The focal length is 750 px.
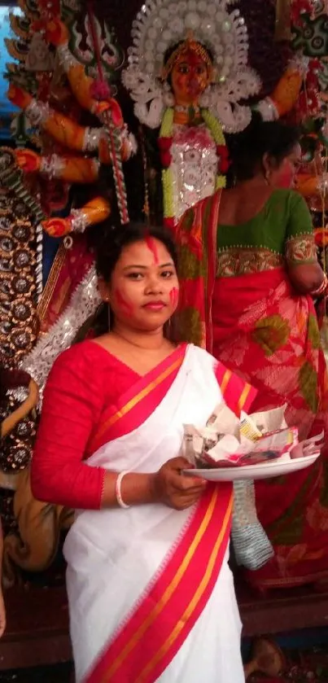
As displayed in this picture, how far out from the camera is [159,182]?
283cm

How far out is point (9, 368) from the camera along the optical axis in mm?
2691

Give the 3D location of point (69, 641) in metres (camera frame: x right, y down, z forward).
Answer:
(-0.27, 0.85, 2.13)

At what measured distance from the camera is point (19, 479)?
256cm

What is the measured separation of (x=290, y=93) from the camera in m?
2.80

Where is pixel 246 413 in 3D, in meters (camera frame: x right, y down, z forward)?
(0.17, 0.15, 1.52)

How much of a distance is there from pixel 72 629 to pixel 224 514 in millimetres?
365

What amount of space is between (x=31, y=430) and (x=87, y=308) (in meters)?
0.48

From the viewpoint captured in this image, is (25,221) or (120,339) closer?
(120,339)

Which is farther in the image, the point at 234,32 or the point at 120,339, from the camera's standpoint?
the point at 234,32

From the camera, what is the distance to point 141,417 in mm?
1442

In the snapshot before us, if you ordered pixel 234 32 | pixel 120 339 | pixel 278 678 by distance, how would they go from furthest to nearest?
pixel 234 32, pixel 278 678, pixel 120 339

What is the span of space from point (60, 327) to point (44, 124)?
2.35 ft

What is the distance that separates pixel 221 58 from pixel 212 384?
169 cm

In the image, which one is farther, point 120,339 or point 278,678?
point 278,678

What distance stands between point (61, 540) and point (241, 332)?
970 millimetres

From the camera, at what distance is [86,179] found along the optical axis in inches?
107

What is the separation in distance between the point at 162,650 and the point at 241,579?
1.16m

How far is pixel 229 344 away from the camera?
2.52 metres

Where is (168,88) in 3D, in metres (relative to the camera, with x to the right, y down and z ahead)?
(0.02, -0.94, 2.80)

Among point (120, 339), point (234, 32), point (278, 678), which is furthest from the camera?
point (234, 32)

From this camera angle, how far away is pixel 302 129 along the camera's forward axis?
2.89 meters

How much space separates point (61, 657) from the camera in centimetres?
213
